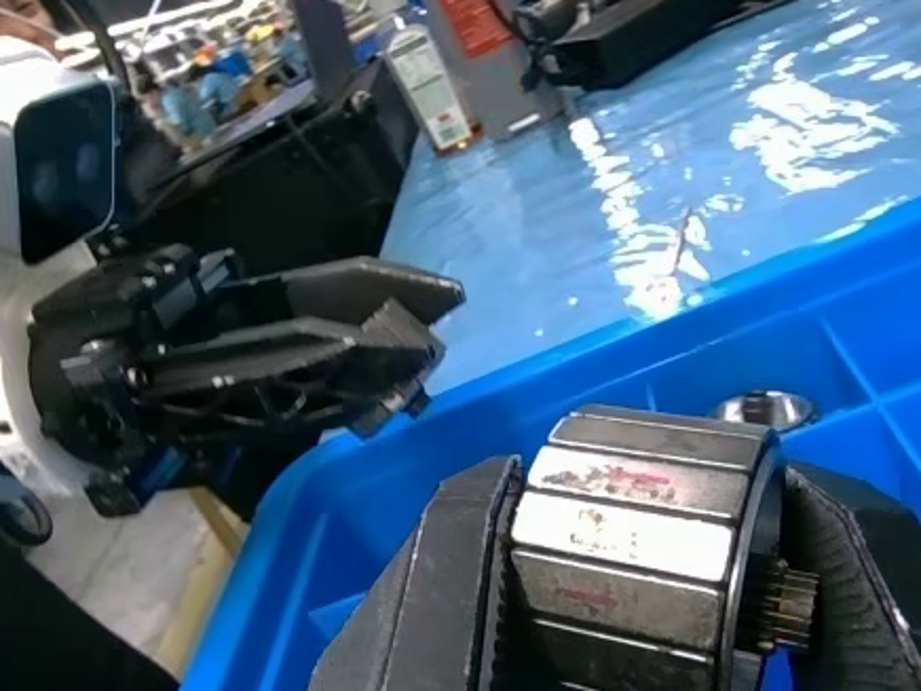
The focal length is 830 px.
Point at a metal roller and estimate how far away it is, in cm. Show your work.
Position in the image: (658, 590)
Opposite edges: (517, 572), (813, 607)
Apparent size = sqrt((813 - 517)**2 + (607 - 572)**2) = 298 px
Real size ~ 2.9 cm
Depth = focal length * real size / apparent size = 830 * 2.9 / 298 = 8.1 cm
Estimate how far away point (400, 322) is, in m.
0.21
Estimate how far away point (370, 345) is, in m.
0.19
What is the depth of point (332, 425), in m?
0.21
